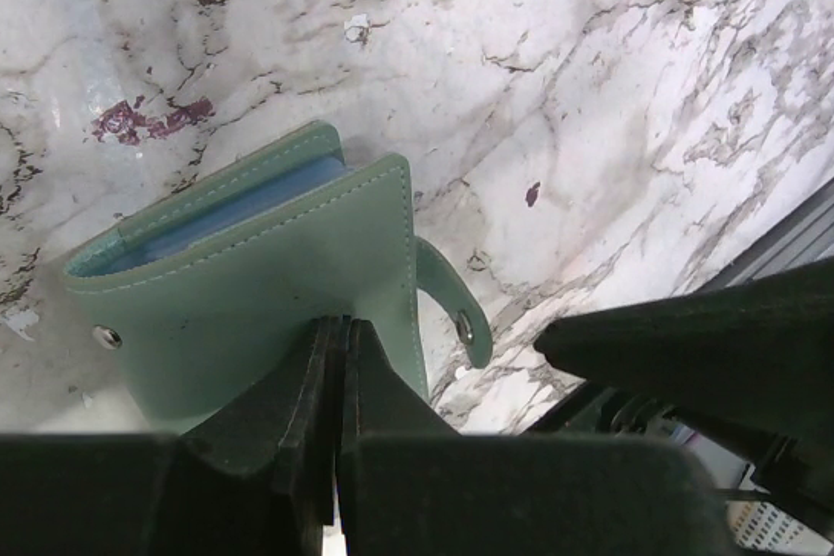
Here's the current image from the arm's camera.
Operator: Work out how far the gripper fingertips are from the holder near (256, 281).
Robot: 2.9cm
